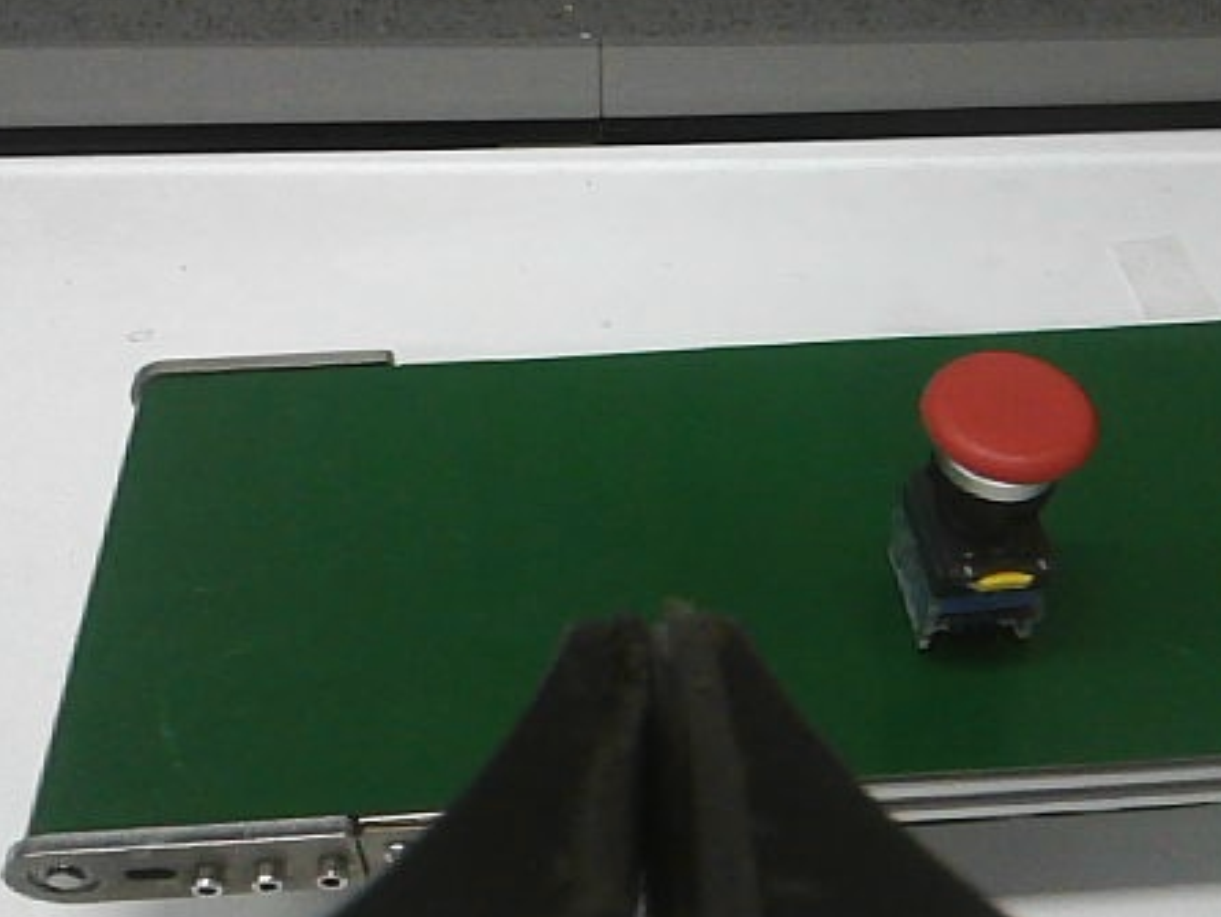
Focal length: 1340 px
### Knock the green conveyor belt at 351,562 into the red button at 1003,411: which way does the red button at 1003,411 go on camera, left or right?
right

### Cutting a strip off one side of this photo to lose the red button at 1003,411 but keep the green conveyor belt at 351,562, which side should I cut, right or left?
right

